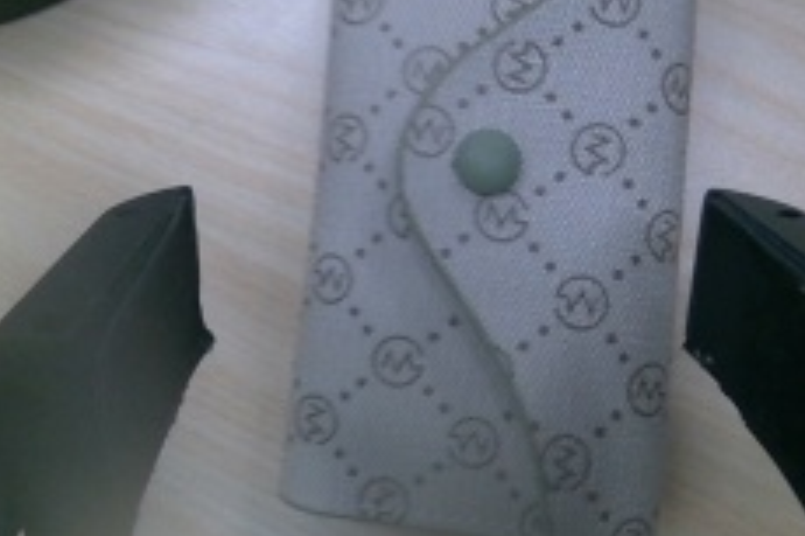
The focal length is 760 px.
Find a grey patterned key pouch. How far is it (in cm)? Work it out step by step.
Pixel: (502, 257)
Endpoints: (314, 213), (676, 250)
Apparent size = √((676 − 314)² + (250 − 213)²) = 364 px
Physical size ≈ 6.0 cm
Depth = focal length × physical size ÷ apparent size = 760 × 6.0 ÷ 364 = 12.5 cm
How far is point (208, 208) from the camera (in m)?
0.15
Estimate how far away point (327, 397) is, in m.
0.13
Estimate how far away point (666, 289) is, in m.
0.12
